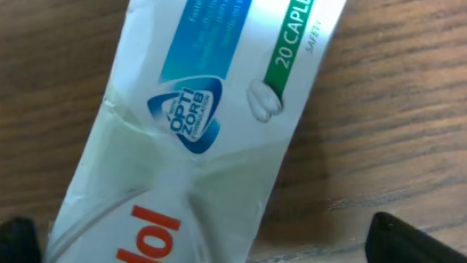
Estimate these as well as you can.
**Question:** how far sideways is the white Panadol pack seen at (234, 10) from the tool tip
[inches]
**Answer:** right by 0.5 inches

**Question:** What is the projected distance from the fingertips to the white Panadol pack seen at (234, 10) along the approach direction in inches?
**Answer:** approx. 0.9 inches

